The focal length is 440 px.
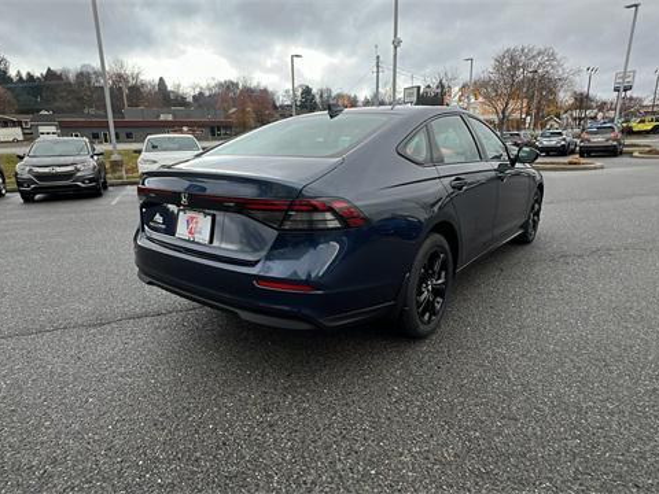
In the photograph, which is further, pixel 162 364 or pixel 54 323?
pixel 54 323

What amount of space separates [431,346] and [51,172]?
367 inches

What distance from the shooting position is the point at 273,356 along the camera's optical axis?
2807 millimetres

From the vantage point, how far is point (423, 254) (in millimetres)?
2803

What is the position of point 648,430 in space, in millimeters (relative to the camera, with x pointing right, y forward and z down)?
(1538, 2126, 883)

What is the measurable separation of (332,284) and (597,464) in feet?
4.65

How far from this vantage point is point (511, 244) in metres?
5.44

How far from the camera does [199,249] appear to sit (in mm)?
2516

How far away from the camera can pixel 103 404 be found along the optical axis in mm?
2321

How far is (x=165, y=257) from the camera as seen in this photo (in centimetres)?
268

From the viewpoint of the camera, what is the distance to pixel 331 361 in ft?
9.04

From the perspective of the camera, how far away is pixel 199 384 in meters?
2.50

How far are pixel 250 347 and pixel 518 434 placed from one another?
165cm

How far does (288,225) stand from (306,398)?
95 centimetres

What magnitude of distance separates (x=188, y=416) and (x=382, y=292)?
123 centimetres

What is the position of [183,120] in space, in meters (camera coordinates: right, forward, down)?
(-23.46, 70.02, -20.38)

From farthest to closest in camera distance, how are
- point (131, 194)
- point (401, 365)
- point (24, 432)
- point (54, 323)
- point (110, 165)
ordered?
point (110, 165) → point (131, 194) → point (54, 323) → point (401, 365) → point (24, 432)

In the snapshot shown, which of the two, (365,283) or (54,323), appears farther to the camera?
(54,323)

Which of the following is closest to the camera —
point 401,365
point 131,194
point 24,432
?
point 24,432

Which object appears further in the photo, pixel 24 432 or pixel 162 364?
pixel 162 364

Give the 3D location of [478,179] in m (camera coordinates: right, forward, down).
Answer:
(1.20, 3.53, -0.55)

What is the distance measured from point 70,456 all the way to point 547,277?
4.04m

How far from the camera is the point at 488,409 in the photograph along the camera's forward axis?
7.49 feet
